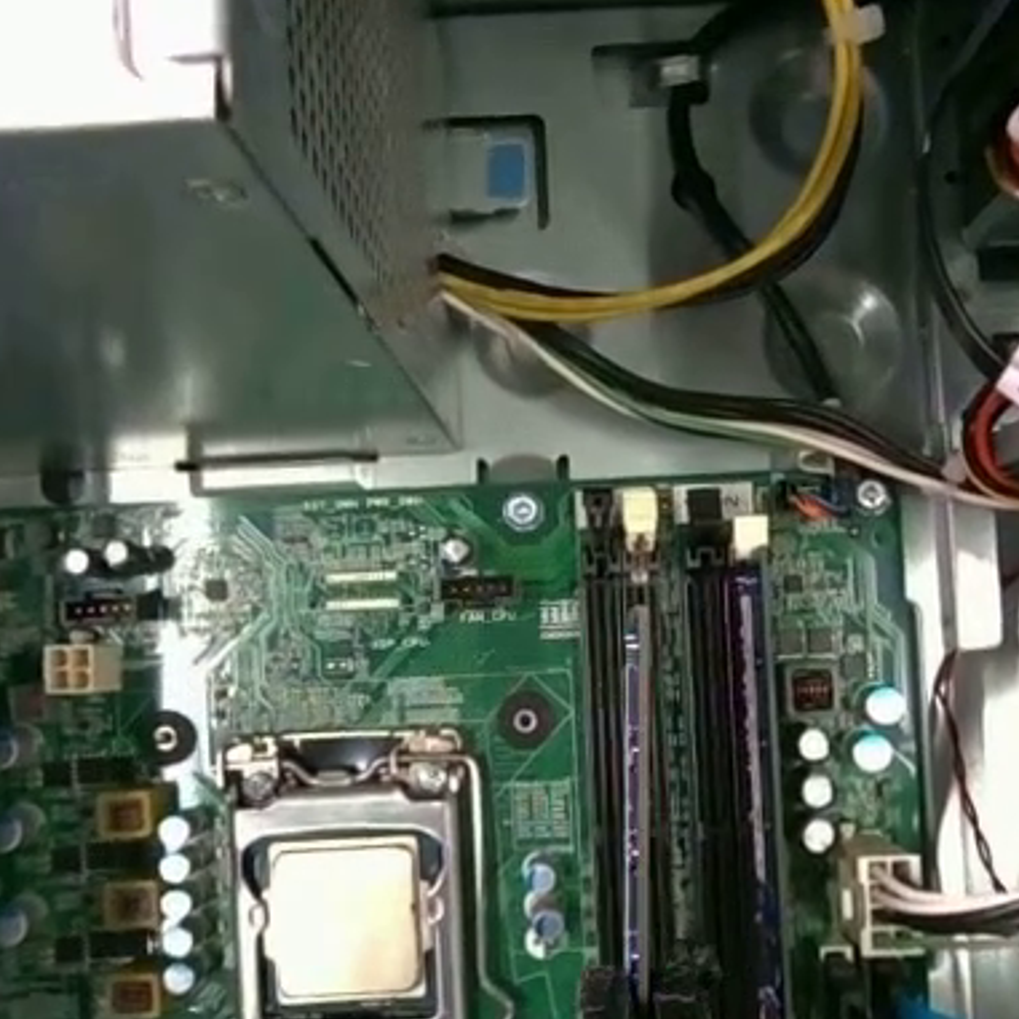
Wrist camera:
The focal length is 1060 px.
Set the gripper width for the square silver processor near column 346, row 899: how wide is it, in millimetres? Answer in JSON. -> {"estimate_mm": 32}
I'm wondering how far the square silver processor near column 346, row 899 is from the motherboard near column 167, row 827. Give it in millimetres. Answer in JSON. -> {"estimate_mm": 39}
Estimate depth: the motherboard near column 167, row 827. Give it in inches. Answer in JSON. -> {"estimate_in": 8}
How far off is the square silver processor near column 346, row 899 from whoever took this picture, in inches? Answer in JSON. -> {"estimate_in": 8}
